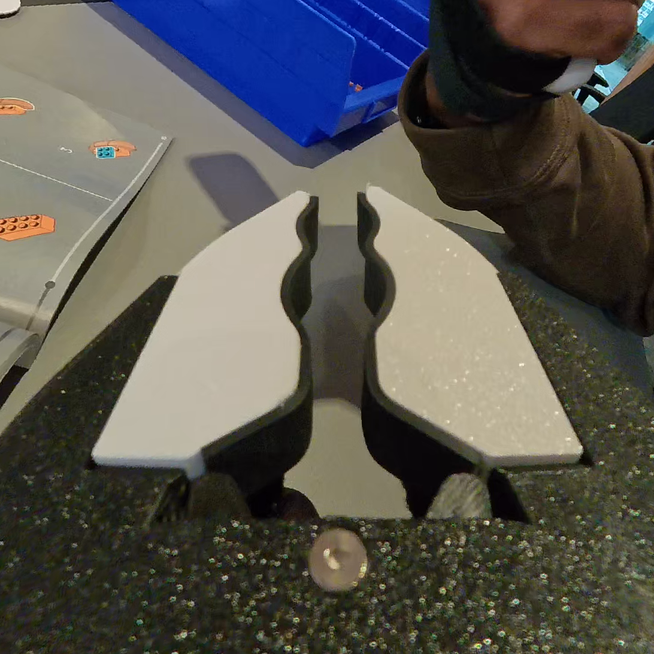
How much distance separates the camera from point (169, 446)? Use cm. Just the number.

7

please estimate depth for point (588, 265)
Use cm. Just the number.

37

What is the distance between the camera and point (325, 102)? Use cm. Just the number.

34

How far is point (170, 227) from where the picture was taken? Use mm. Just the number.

269

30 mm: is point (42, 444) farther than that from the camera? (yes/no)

Yes

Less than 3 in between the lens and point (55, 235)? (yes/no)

No

